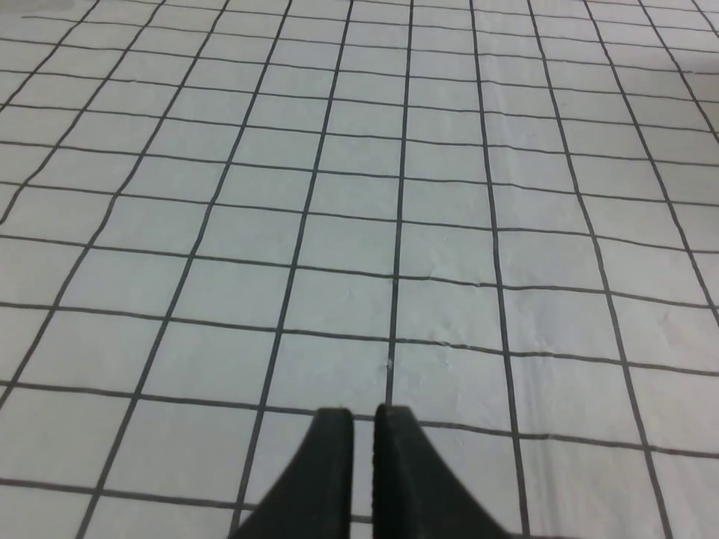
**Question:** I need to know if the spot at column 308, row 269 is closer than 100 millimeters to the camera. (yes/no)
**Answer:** No

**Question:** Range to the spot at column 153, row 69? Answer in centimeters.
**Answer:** The spot at column 153, row 69 sits about 44 centimeters away.

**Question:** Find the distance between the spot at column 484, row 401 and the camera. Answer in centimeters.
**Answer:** Roughly 27 centimeters.

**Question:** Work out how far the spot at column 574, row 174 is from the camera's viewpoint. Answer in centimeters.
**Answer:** That's 38 centimeters.

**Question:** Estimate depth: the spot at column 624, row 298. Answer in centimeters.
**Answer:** Close to 31 centimeters.

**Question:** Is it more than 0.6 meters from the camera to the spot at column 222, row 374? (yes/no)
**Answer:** No

